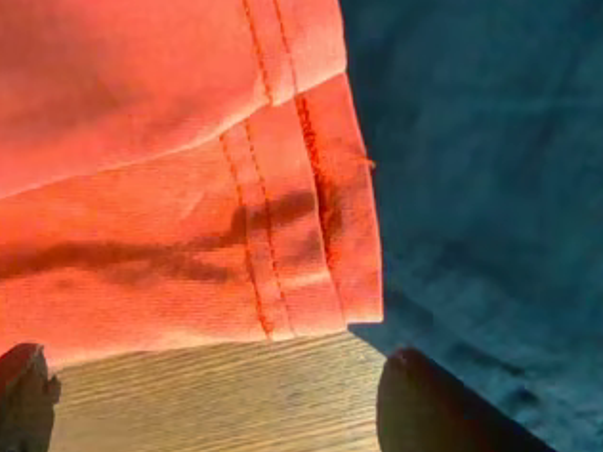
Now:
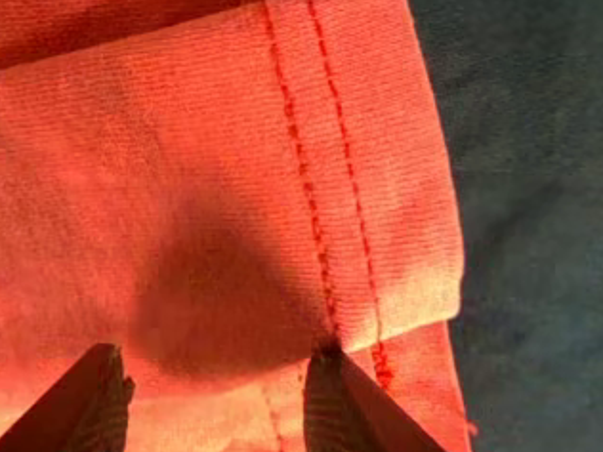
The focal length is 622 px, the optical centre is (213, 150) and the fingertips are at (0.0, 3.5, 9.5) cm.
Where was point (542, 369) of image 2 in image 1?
[431, 140]
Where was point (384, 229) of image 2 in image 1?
out of view
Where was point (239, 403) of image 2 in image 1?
[208, 162]
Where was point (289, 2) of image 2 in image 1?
out of view
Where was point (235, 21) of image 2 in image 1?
out of view
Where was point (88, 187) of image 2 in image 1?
out of view
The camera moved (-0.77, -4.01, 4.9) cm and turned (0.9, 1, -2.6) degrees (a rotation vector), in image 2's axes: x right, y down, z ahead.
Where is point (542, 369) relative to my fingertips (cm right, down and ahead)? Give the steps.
Same point in image 1: (431, 140)
Lens distortion: small
Corrected for the turn = (431, 140) rotated by (-0.9, -1, 2.6) degrees = (419, 159)
Shift in y = 159 − 369 = -210 px
Pixels from centre = 159 − 150 = 9 px
Depth = (focal length × move down − pixels from centre × move ahead) ÷ shift = (622 × (-4.01) − 9 × 4.9) ÷ (-210) = (-2494.22 − 44.1) ÷ (-210) = -2538.32 ÷ (-210) = 12.1 cm
Right of the camera = (x − centre x) × depth ÷ focal length = (542 − 213) × 12.1 ÷ 622 = 6.4 cm
Down from the camera = (y − centre y) × depth ÷ focal length = (369 − 150) × 12.1 ÷ 622 = 4.3 cm
From the fingertips = (right, down, depth) − fingertips = (6.4, 4.3, 12.1) − (0.0, 3.5, 9.5) = (6.4, 0.8, 2.6) cm
Between the fingers? no
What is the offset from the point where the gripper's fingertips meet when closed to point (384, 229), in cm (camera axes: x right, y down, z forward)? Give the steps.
Same point in image 1: out of view, so can't triangulate
Depth by eye ≈ 8.7 cm
Right of the camera = (x − centre x) × depth ÷ focal length = (384 − 213) × 8.7 ÷ 622 = 2.4 cm
Down from the camera = (y − centre y) × depth ÷ focal length = (229 − 150) × 8.7 ÷ 622 = 1.1 cm
From the fingertips = (right, down, depth) − fingertips = (2.4, 1.1, 8.7) − (0.0, 3.5, 9.5) = (2.4, -2.4, -0.8) cm
Between the fingers? no
